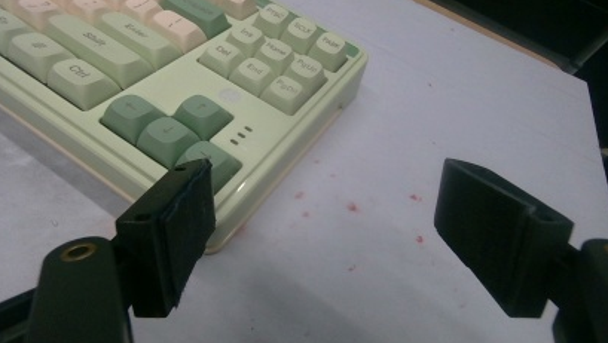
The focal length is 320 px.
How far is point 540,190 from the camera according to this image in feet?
0.713

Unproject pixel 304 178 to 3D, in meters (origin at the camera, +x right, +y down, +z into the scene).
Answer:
(0.000, 0.004, 0.166)

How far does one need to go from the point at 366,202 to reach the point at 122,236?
124 millimetres

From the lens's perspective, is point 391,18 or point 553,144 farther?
point 391,18

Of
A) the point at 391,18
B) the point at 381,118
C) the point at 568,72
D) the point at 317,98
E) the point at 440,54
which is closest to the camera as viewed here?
the point at 317,98

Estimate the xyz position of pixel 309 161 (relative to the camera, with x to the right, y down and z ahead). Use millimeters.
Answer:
(3, -6, 175)

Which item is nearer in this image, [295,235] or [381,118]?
[295,235]

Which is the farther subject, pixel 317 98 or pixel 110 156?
pixel 317 98

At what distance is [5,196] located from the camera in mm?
121

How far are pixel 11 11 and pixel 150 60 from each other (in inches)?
2.68

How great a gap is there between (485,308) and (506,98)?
208mm

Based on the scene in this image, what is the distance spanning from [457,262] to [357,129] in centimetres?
9.3

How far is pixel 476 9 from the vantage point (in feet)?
4.572

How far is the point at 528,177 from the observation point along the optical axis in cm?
22.3

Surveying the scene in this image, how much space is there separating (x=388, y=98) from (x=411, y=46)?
9.6 cm

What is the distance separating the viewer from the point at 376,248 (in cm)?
15.2

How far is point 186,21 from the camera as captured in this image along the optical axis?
167 millimetres

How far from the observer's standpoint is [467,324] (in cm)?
14.2

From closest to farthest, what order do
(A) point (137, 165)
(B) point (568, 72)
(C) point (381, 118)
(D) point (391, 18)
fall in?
(A) point (137, 165), (C) point (381, 118), (D) point (391, 18), (B) point (568, 72)

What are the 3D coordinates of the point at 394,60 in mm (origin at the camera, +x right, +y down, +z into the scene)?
(77, -94, 273)

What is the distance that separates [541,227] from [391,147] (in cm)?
13.6

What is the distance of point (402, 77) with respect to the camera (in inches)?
10.14

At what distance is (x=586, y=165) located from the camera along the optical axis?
0.832ft
